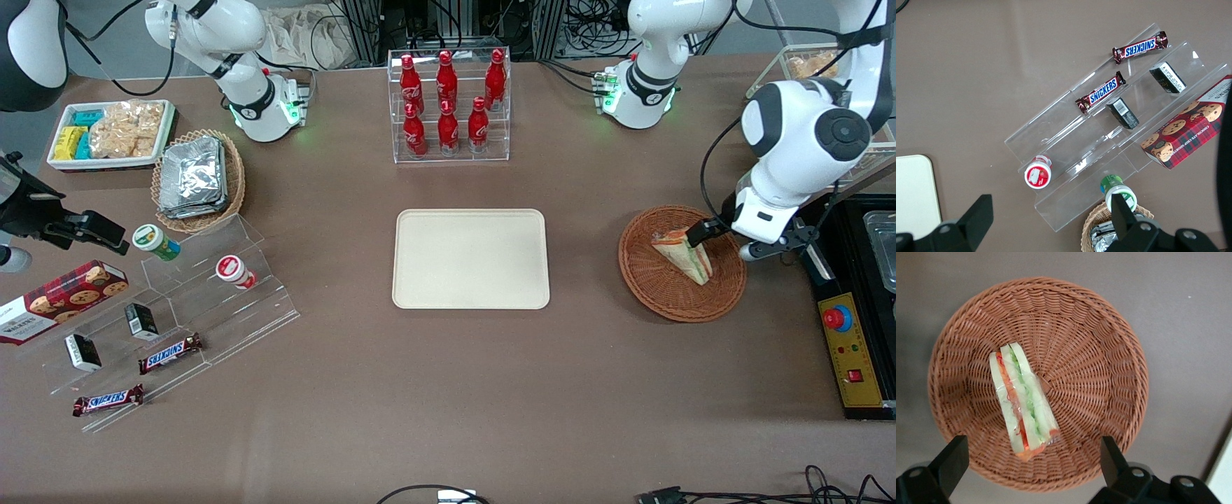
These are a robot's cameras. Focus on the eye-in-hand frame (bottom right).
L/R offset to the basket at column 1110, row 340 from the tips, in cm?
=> 9.0 cm to the right
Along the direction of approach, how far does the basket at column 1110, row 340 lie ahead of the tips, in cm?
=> about 15.2 cm
